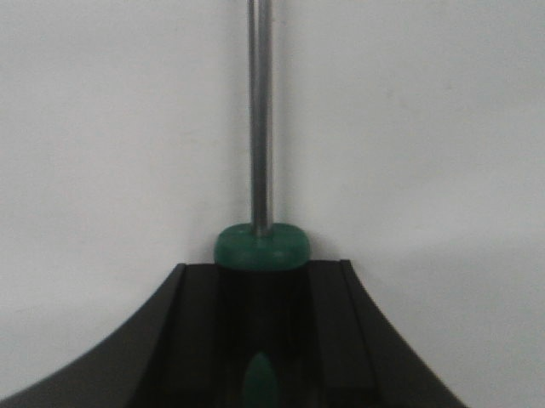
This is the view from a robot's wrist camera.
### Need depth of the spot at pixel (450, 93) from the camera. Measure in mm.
116 mm, roughly.

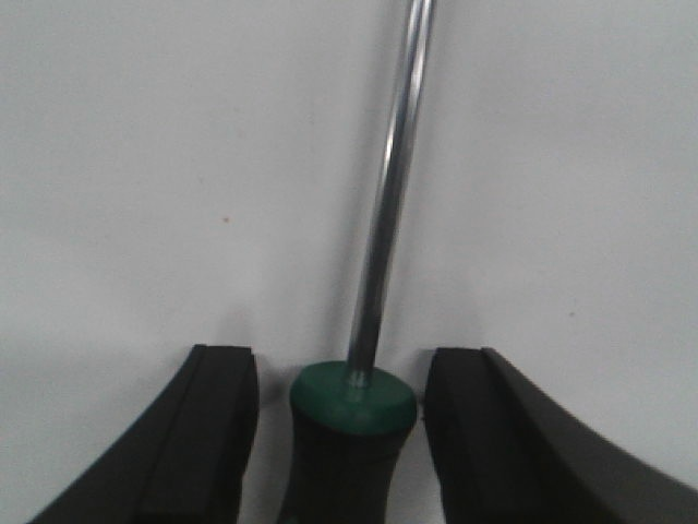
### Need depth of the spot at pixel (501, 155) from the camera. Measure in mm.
119 mm, roughly.

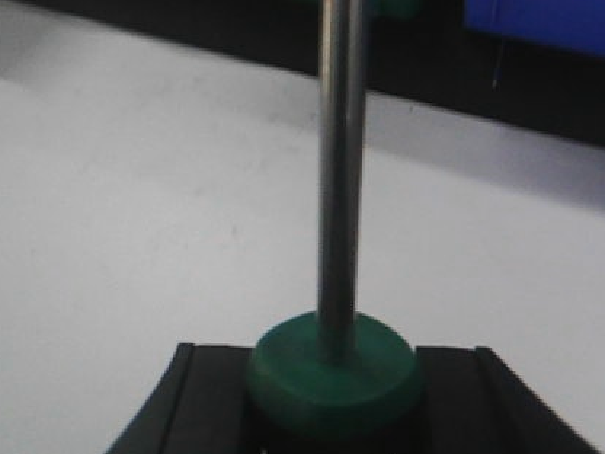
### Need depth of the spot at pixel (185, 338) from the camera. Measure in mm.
508 mm, roughly.

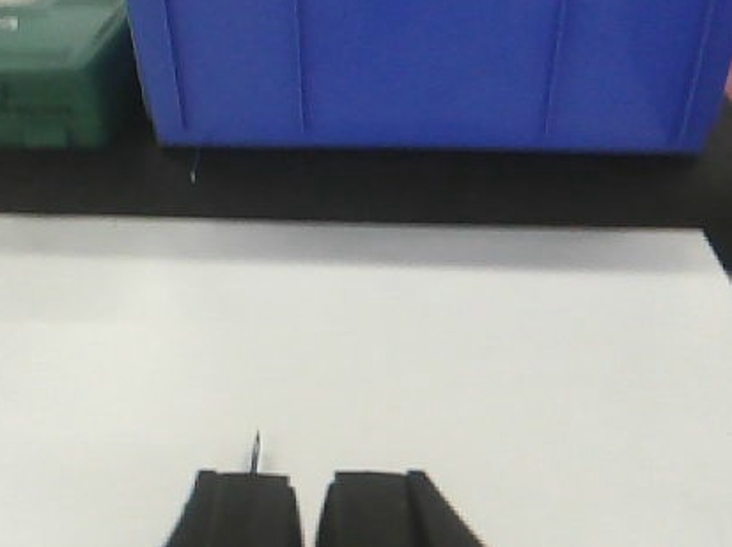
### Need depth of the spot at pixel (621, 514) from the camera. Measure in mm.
436 mm, roughly.

